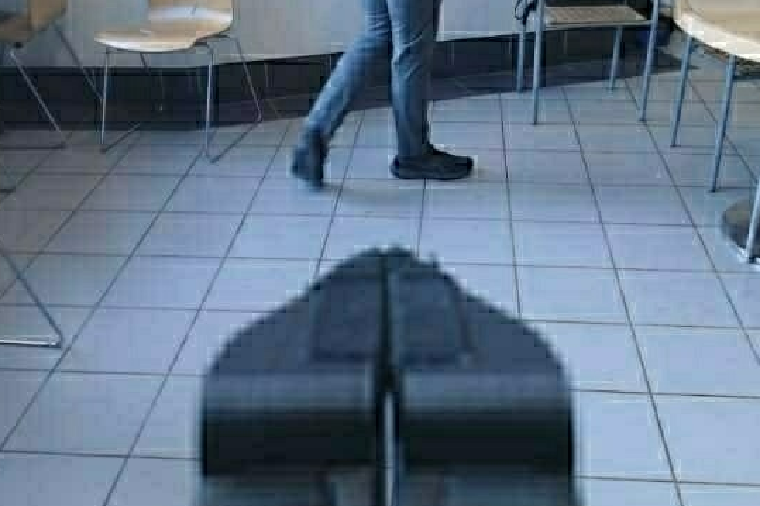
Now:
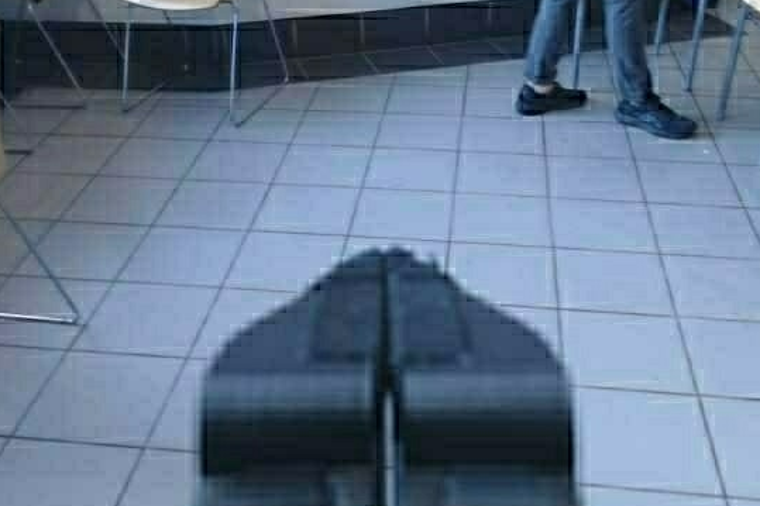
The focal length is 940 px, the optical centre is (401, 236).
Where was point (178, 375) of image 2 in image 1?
[158, 391]
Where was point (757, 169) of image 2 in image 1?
[706, 191]
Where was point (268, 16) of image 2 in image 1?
[242, 58]
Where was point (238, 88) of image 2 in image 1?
[214, 126]
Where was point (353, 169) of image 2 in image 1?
[325, 199]
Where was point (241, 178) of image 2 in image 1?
[217, 209]
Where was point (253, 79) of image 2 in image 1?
[227, 118]
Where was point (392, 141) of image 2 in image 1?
[362, 172]
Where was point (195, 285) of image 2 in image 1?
[174, 308]
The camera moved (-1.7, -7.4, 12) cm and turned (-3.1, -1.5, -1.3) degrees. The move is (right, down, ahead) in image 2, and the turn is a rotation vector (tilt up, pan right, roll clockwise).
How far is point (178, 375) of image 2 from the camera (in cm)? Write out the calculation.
Match in image 1: (158, 391)
Lens distortion: small
With the camera's turn undone = (158, 391) rotated by (3.1, 1.5, 1.3) degrees = (183, 333)
Shift in y = 333 - 375 = -42 px
Pixels from centre = 333 - 236 = 97 px
Depth = (focal length × move down - pixels from centre × move ahead) / shift = (940 × (-7.4) - 97 × 12) / (-42) = (-6956 - 1164) / (-42) = -8120 / (-42) = 193.3 cm
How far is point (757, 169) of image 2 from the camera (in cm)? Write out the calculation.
Match in image 1: (706, 191)
Lens distortion: small
With the camera's turn undone = (706, 191) rotated by (3.1, 1.5, 1.3) degrees = (736, 147)
Shift in y = 147 - 169 = -22 px
Pixels from centre = 147 - 236 = -89 px
Depth = (focal length × move down - pixels from centre × move ahead) / shift = (940 × (-7.4) - (-89) × 12) / (-22) = (-6956 - (-1068)) / (-22) = -5888 / (-22) = 267.6 cm
